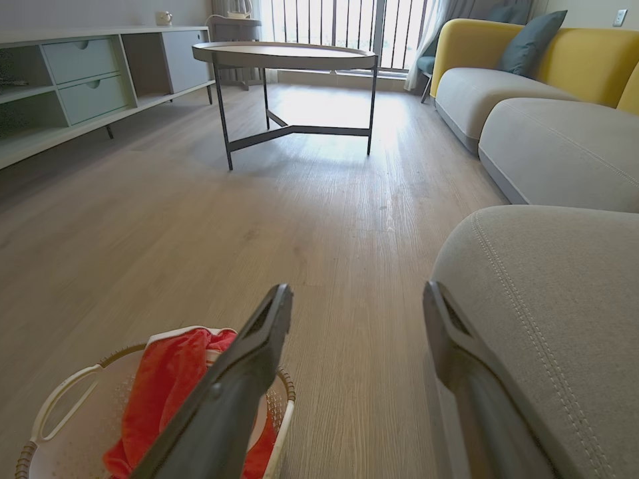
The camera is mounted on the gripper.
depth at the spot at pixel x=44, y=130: 53in
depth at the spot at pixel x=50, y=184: 55in
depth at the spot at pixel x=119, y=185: 54in
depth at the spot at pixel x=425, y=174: 58in
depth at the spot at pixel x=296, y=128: 66in
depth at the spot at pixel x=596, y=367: 9in
